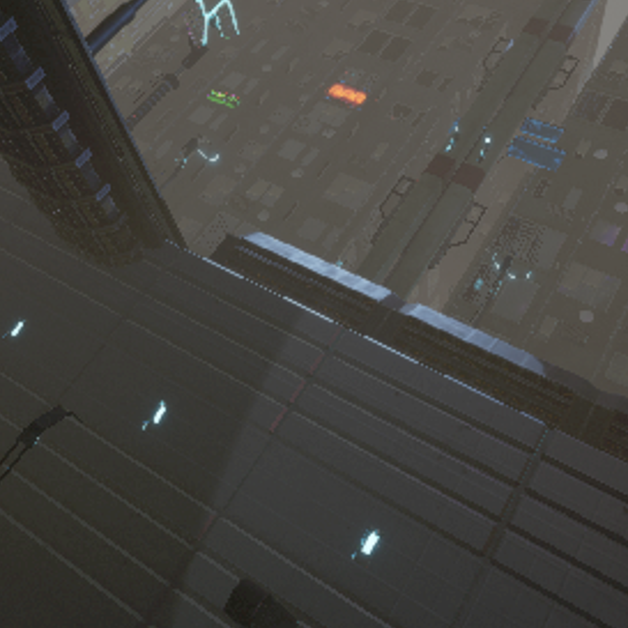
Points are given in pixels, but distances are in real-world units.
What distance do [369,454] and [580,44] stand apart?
5735cm

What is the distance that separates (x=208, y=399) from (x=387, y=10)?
30.8 m

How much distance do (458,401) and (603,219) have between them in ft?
64.3

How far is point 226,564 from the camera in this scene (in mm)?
17977

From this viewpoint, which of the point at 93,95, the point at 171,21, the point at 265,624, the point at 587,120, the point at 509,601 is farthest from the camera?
the point at 171,21

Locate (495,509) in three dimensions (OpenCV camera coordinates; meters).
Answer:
(4.27, 4.55, 17.48)

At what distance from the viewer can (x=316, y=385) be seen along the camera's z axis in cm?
1986

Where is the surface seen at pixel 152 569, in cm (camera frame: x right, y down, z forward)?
(-389, 612, 1821)

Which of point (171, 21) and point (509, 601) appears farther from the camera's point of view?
point (171, 21)

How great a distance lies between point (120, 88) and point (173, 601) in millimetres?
32439

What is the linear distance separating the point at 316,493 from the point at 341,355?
3.77m

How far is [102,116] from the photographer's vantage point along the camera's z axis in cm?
1900

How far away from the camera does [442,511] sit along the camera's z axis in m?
17.6

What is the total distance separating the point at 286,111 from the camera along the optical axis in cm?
4150

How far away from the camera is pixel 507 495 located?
17.6m

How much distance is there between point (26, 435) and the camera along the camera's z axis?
49.6 feet

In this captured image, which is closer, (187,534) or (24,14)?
(24,14)

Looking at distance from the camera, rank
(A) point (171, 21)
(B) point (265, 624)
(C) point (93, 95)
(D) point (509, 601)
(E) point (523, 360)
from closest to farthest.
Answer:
(B) point (265, 624) → (D) point (509, 601) → (C) point (93, 95) → (E) point (523, 360) → (A) point (171, 21)

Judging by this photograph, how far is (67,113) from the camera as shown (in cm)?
1771

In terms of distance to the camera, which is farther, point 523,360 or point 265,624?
point 523,360

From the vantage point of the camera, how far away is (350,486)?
60.7 ft

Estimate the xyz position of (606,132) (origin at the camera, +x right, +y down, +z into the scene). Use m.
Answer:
(14.17, -8.88, 35.06)

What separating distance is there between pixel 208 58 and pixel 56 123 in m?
29.3
